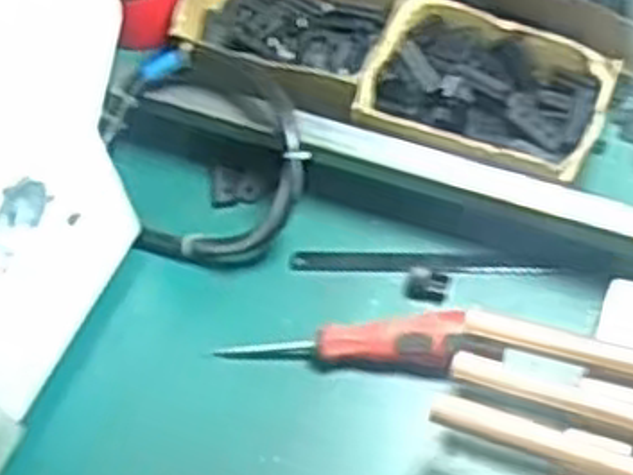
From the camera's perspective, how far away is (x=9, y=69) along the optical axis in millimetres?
544

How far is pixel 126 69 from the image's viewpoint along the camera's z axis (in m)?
0.71

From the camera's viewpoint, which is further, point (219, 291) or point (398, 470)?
point (219, 291)

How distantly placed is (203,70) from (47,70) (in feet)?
0.49

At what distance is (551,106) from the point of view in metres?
0.68

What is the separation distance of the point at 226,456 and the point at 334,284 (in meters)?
0.12

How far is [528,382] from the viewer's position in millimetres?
586

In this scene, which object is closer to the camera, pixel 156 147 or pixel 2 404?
pixel 2 404

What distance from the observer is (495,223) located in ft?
2.22

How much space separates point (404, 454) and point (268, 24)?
30.9 centimetres

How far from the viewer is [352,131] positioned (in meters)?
0.67

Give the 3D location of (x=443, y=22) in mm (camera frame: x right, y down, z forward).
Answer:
(80, -135, 719)

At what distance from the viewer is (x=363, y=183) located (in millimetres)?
676

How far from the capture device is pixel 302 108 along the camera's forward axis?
2.180ft

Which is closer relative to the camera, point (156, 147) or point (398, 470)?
point (398, 470)

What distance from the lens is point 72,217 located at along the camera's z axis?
0.62 meters

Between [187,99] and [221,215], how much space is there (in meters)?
0.08

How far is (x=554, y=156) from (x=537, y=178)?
16mm

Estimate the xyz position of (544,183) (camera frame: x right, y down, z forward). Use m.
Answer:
(0.134, -0.032, 0.664)

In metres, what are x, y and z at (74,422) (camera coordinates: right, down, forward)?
(-0.137, 0.105, 0.651)

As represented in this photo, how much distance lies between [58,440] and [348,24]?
0.33 metres
